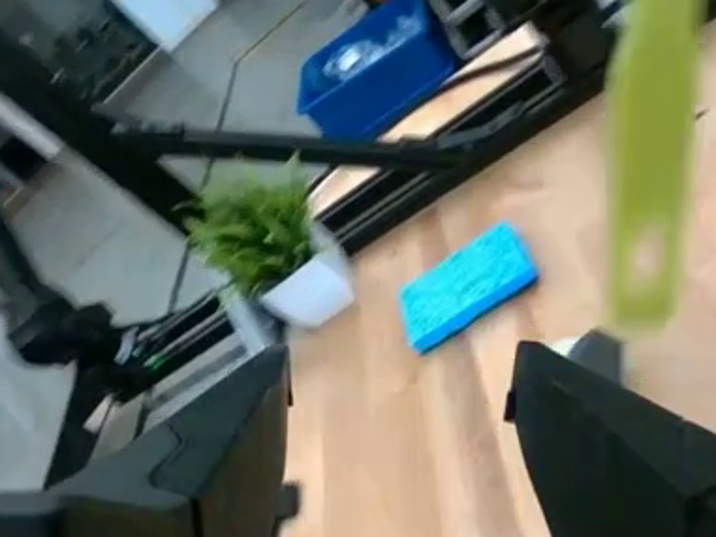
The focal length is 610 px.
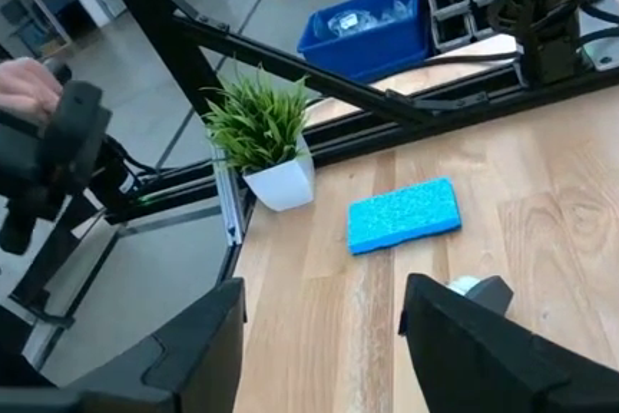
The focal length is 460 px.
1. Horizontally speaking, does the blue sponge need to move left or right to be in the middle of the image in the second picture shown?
Left.
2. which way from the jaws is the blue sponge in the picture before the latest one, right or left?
Right.
